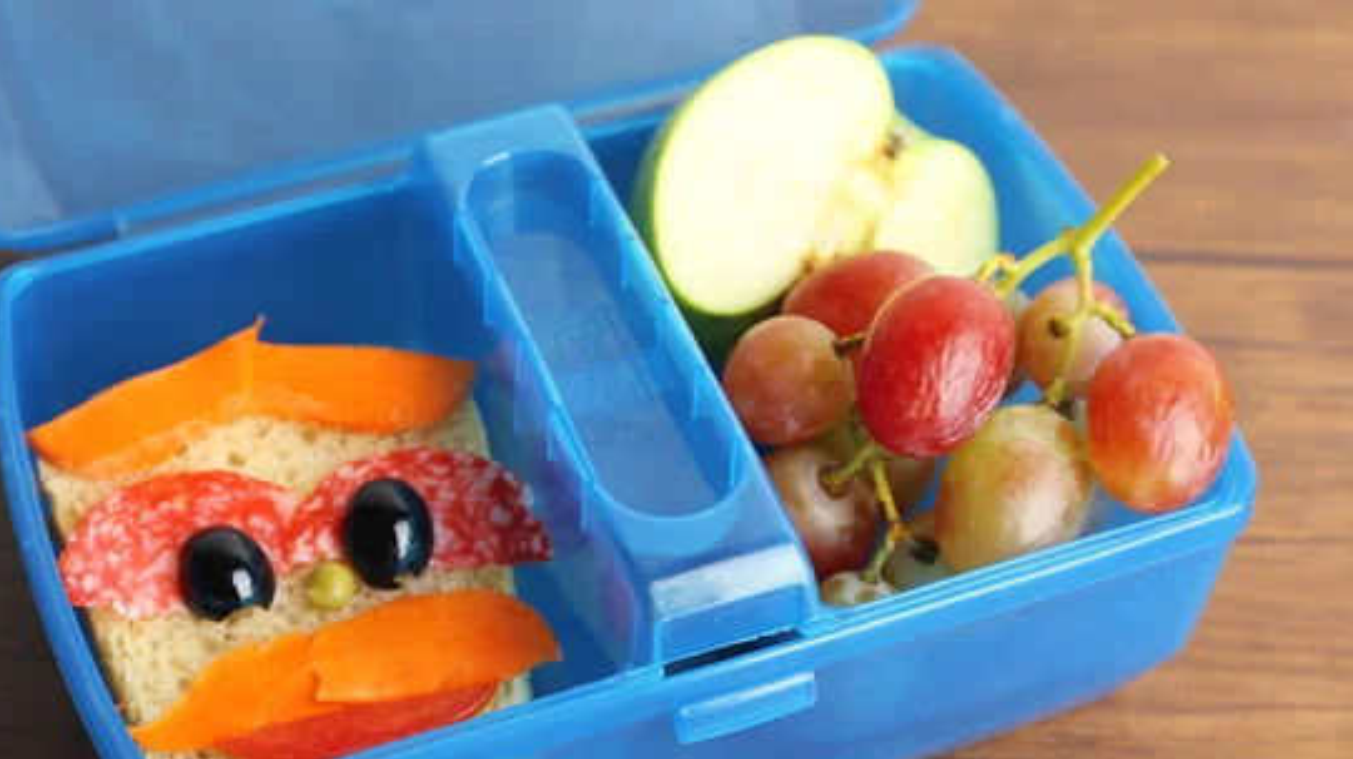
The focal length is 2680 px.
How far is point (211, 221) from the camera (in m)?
0.508
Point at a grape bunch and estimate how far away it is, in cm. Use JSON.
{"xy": [950, 422], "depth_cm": 44.9}
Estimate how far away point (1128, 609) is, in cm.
47.2
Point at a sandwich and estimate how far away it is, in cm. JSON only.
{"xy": [294, 554], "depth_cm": 48.6}
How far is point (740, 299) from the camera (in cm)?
50.6
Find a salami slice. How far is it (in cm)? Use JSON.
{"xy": [449, 499], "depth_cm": 49.7}
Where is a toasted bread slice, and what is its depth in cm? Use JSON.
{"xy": [201, 642], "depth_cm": 47.4}
